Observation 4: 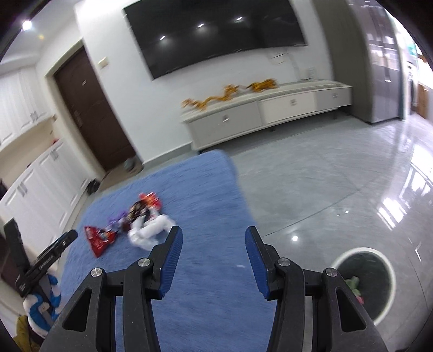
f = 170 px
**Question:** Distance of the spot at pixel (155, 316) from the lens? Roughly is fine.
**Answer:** 0.19m

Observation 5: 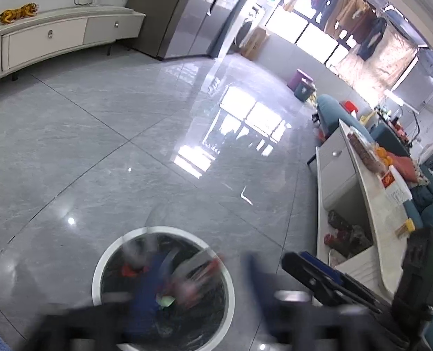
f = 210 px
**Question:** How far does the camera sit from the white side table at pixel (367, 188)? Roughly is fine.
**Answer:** 0.66m

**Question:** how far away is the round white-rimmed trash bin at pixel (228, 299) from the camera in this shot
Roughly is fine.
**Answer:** 0.34m

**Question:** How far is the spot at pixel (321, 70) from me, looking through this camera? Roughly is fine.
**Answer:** 3.08m

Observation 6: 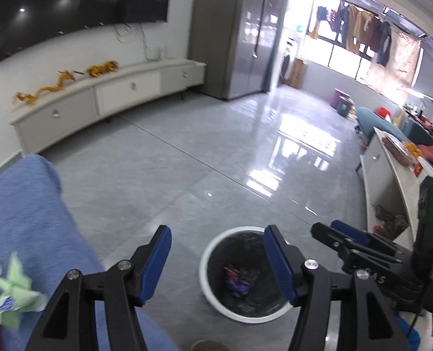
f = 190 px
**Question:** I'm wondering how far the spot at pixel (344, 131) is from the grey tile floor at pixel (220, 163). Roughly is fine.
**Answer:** 1.94m

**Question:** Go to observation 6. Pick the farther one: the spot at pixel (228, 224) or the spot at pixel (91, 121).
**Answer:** the spot at pixel (91, 121)

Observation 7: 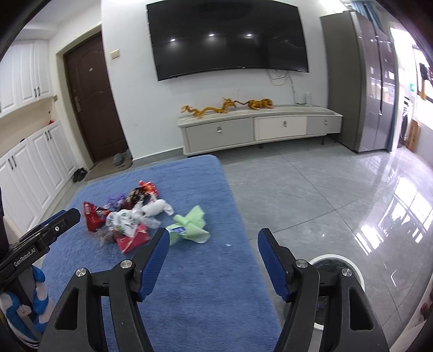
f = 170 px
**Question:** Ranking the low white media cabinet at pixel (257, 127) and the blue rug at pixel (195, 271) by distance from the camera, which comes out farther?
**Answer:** the low white media cabinet

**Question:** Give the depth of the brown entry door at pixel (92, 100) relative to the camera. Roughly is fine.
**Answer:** 1.61m

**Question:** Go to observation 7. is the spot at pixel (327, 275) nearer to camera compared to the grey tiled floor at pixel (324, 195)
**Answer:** yes

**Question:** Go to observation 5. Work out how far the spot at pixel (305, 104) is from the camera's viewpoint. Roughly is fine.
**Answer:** 2.92m

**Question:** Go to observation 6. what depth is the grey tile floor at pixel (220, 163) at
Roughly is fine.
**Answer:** 1.09m

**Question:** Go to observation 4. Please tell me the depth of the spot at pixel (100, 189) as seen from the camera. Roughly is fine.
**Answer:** 1.89m

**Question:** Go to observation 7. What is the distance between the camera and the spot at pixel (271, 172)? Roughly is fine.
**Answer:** 1.27m

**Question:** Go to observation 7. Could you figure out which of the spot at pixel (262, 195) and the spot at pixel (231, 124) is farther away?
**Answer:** the spot at pixel (231, 124)

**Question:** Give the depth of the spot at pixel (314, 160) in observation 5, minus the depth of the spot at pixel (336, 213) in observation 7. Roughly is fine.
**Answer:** 0.79m

